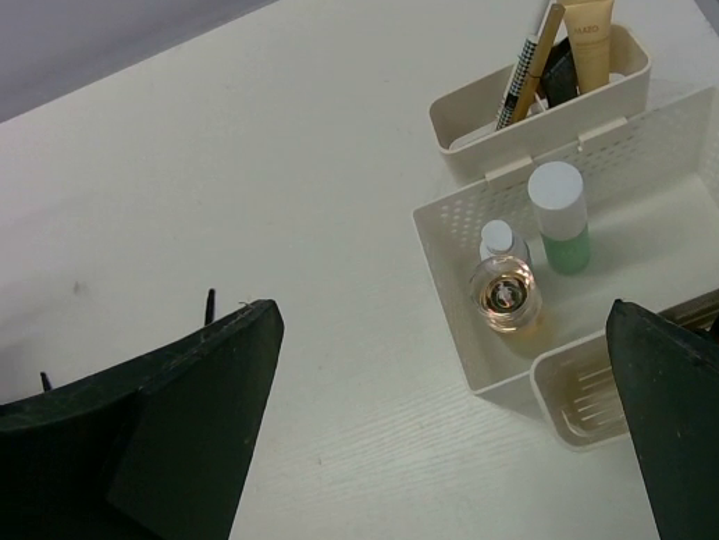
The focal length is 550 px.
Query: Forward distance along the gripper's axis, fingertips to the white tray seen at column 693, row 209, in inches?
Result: 7.4 inches
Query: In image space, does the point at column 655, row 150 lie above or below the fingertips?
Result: above
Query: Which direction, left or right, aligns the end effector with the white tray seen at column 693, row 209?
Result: right
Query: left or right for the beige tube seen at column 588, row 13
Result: right
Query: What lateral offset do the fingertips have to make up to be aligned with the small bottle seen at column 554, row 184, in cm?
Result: right by 6.1 centimetres
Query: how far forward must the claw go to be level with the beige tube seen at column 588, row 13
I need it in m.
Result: 0.197 metres
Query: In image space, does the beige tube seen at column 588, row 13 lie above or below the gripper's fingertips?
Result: above
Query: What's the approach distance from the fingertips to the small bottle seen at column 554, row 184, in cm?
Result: 13.6 centimetres
